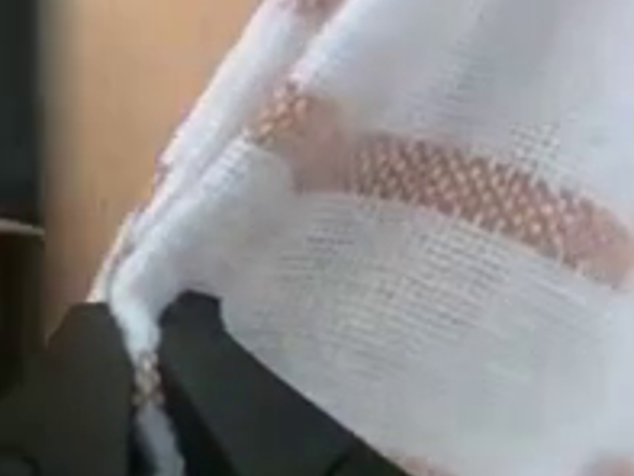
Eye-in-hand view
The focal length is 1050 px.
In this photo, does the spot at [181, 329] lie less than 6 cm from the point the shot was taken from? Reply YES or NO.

NO.

